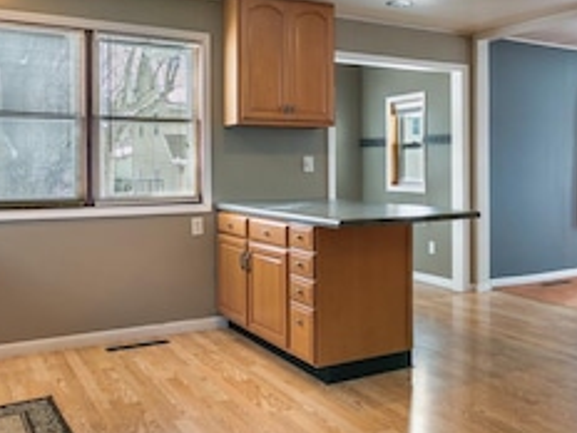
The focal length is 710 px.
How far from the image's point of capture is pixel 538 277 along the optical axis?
667cm

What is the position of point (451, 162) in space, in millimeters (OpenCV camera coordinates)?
(1520, -499, 6343)

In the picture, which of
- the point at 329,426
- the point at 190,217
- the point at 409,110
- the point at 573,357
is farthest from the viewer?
the point at 409,110

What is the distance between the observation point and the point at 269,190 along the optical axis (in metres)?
5.33

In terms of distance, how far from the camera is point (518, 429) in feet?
10.2

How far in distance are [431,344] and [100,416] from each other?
6.76 ft

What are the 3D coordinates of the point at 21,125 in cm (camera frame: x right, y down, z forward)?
(-160, -59, 466)

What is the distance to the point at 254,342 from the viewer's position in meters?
4.73

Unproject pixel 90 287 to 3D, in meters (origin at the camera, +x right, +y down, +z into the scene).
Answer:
(-1.20, 0.42, 4.81)

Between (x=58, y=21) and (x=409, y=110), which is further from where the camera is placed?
(x=409, y=110)

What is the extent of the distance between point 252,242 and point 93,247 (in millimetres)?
1028

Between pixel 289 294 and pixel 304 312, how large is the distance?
0.19m

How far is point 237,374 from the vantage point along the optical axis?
411cm

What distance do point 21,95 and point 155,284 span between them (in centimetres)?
147

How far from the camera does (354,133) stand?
799cm

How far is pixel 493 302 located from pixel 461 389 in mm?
2267

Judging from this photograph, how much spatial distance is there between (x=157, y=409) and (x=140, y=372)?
644mm

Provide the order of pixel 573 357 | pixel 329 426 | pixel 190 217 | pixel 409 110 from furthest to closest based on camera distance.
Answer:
1. pixel 409 110
2. pixel 190 217
3. pixel 573 357
4. pixel 329 426

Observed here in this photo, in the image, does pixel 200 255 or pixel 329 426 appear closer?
pixel 329 426

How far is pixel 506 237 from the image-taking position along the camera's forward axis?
6.45 m

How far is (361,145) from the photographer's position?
313 inches

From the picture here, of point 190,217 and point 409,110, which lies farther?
point 409,110

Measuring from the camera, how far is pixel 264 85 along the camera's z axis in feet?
16.0
